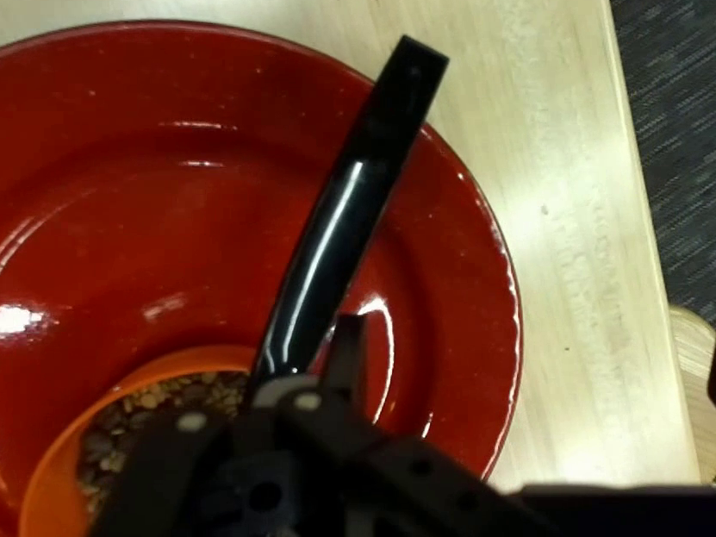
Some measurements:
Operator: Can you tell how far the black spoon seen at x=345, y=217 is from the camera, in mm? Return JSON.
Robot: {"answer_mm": 194}
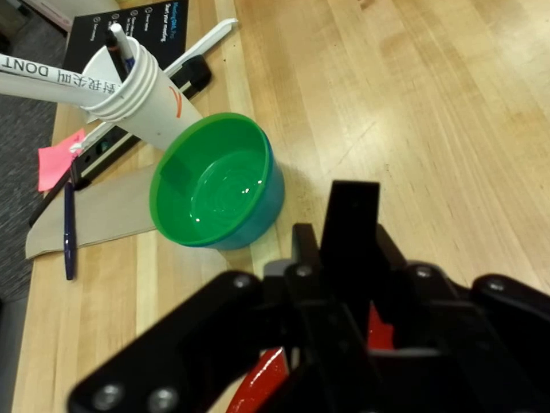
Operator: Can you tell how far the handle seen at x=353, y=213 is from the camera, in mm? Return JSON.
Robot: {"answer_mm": 150}
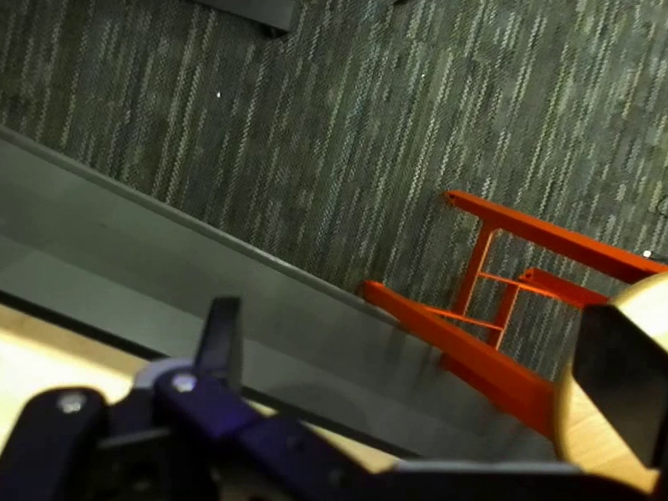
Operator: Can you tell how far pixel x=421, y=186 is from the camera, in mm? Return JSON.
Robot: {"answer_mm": 1426}
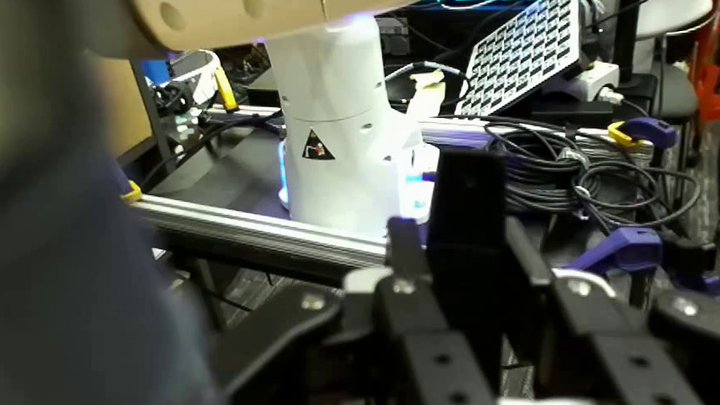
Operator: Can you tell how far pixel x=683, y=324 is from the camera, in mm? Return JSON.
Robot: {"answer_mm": 116}
